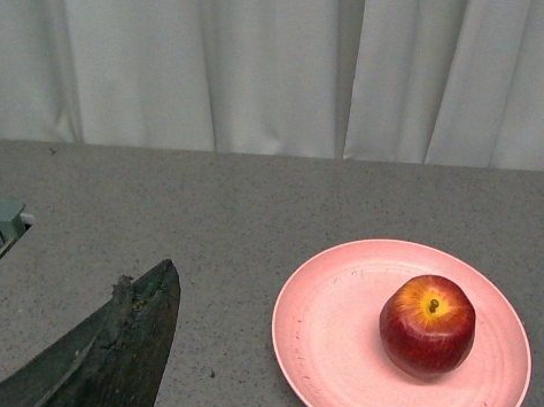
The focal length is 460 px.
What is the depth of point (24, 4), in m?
0.601
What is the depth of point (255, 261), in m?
0.508
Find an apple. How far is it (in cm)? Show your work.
Pixel: (429, 317)
Edge pixels: (393, 363), (463, 292)
Size in pixels = √((463 - 393)² + (363 - 292)²) = 100 px
Physical size ≈ 8.2 cm
Depth = focal length × physical size / size in pixels = 460 × 8.2 / 100 = 37.7 cm
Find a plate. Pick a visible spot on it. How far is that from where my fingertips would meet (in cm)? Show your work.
Where the fingertips would meet: at (368, 275), depth ≈ 10.2 cm
Plate: at (335, 365), depth ≈ 39.8 cm
Forward = object depth - fingertip depth = 39.8 - 10.2 = 29.6 cm
Right of the fingertips ≈ 0.1 cm
Down from the fingertips ≈ 13.2 cm
Total distance = √(forward² + right² + down²) = √(29.6² + 0.1² + 13.2²) = 32.4 cm
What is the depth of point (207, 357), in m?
0.402
